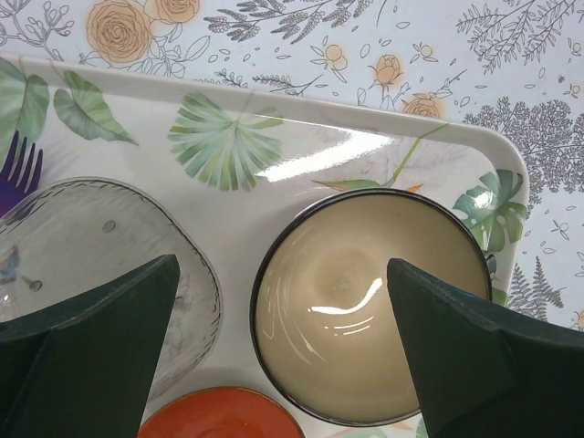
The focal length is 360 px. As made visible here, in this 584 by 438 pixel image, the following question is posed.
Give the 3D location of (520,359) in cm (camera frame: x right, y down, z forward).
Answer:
(4.4, 2.5, 6.6)

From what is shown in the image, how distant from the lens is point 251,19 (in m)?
0.228

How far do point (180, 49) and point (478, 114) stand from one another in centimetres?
20.8

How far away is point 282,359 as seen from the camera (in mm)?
190

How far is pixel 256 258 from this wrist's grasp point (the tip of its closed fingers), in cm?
9.5

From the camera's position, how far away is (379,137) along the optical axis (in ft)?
0.791

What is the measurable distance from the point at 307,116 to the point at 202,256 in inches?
4.54

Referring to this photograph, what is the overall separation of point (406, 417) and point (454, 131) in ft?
0.606

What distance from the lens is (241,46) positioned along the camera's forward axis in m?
0.230

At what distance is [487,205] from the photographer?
258 millimetres

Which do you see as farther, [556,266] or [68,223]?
[556,266]

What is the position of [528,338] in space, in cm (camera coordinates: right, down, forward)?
(4.6, 2.2, 6.6)

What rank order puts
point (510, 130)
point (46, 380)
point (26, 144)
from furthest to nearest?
point (510, 130) > point (26, 144) > point (46, 380)

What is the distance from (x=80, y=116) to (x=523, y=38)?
11.83 inches

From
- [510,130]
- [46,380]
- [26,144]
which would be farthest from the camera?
[510,130]

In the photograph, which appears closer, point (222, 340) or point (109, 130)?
point (109, 130)

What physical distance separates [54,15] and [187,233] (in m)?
0.156

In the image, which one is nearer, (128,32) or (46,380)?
(46,380)

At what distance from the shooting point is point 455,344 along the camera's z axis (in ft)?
0.297

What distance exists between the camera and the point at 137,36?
0.223m

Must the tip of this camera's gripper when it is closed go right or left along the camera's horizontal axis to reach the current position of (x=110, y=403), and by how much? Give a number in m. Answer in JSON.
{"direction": "left", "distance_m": 0.045}

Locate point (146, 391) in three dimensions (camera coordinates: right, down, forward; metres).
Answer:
(-0.046, 0.056, 0.118)

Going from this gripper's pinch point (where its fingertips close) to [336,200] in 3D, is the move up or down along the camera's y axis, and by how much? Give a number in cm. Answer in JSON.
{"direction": "up", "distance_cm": 2.9}

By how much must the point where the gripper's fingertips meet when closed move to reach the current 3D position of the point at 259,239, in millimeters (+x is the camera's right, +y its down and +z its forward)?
(-16, -6, 92)

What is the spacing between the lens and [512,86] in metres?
0.250

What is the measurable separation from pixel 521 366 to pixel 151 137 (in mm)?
221

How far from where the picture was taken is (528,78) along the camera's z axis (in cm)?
25.0
